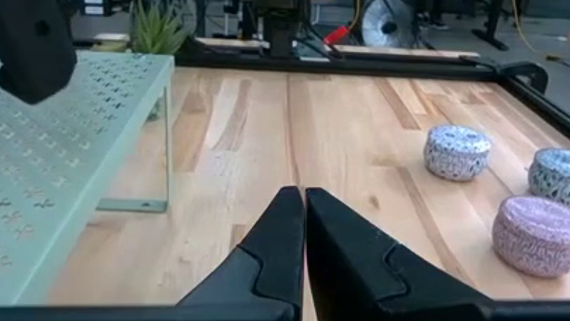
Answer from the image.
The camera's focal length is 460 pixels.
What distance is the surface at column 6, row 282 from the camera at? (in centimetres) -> It's about 13.3 cm away.
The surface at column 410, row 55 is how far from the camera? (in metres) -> 0.822 m or so.
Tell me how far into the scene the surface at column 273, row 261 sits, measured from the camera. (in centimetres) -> It's about 7.1 cm away.
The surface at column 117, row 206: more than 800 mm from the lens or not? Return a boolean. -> false
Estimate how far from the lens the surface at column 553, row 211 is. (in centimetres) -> 35.9 cm or so.
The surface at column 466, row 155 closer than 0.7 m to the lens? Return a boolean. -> true
